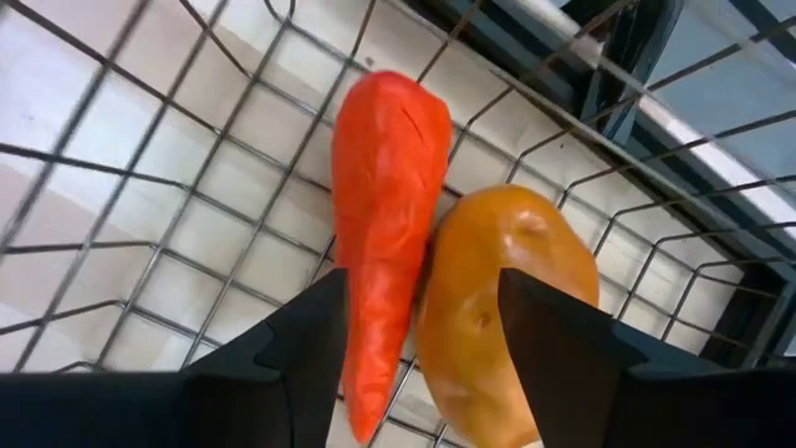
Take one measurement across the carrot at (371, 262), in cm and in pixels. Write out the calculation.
True size ≈ 12.8 cm
Endpoints: (348, 411), (401, 77)
Size in the image = sqrt((401 - 348)^2 + (411 - 77)^2) = 338 px
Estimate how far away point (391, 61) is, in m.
0.17
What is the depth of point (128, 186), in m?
0.16
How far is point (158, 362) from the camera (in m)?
0.16
